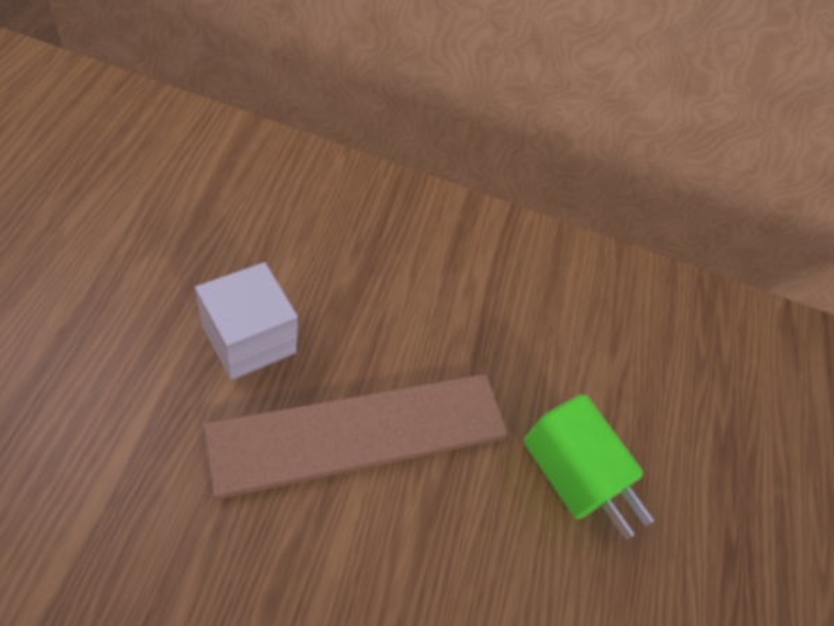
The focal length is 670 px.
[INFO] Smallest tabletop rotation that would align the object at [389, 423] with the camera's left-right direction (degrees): 15
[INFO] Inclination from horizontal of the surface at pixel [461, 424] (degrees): 0
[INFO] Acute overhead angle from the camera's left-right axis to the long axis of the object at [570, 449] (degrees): 59
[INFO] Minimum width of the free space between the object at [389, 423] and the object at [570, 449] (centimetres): 0.9
